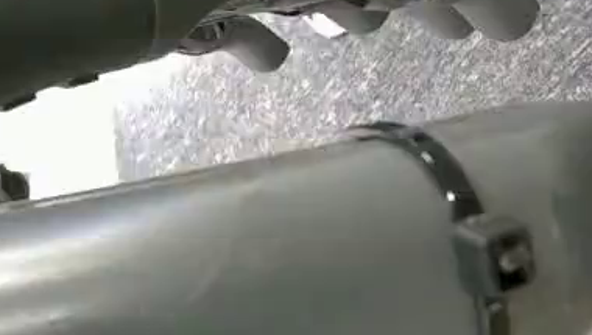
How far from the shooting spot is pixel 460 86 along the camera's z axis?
88.7cm

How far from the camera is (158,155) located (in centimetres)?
163.5

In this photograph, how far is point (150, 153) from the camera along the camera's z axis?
1684 millimetres

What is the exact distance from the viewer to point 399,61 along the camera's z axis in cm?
100.4

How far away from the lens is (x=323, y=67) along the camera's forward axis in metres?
1.17
